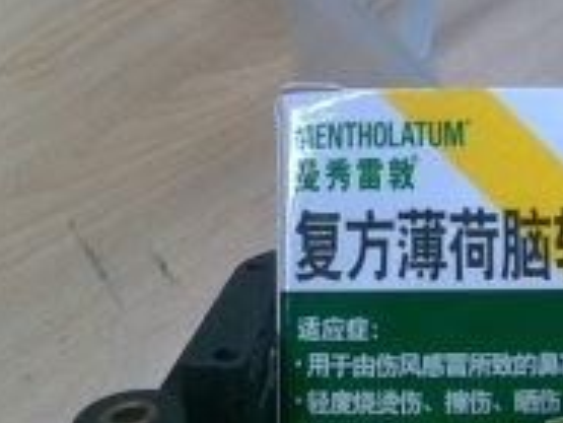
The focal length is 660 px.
How far is it from point (296, 260) over to the medicine box at pixel (476, 354)? Answer: 2.5 cm
Distance of the medicine box at pixel (476, 354) from the lens? Answer: 7.6 cm
which one is more distant point (406, 16) or point (409, 74) Answer: point (406, 16)
What distance separates point (129, 348) from the camera? Answer: 25.5 cm
How far off is point (296, 181) from point (409, 74)? Answer: 10.4 cm
Let me check the distance from point (360, 400) to point (217, 220). Answer: 19.7 cm
If you measured from the camera, would point (217, 220) or point (360, 400) be closer? Answer: point (360, 400)
